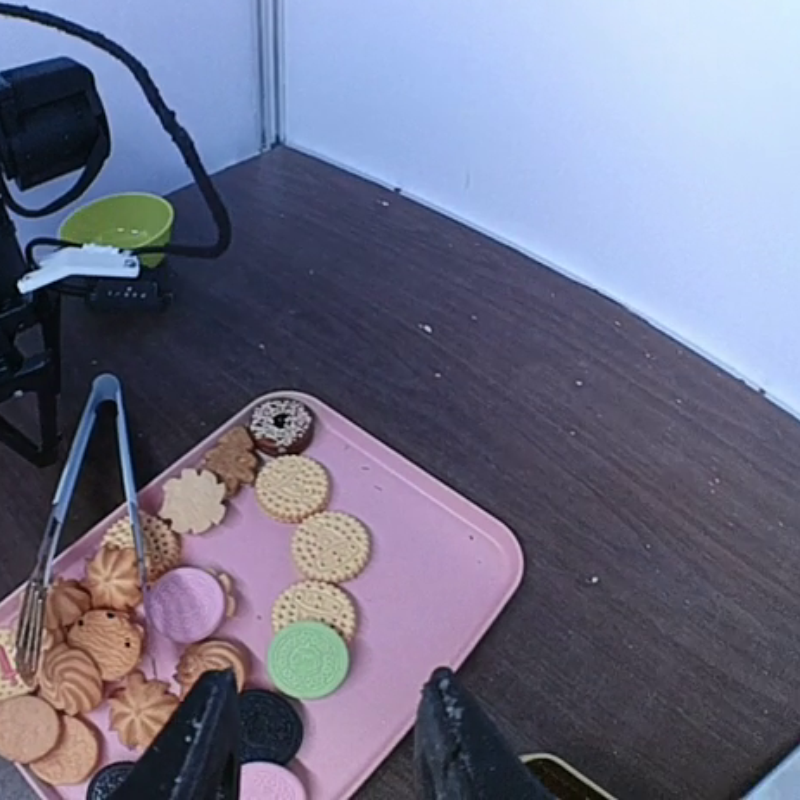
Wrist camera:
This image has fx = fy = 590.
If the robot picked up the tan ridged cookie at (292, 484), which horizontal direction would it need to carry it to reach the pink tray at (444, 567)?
right
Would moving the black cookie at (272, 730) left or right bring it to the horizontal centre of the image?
right
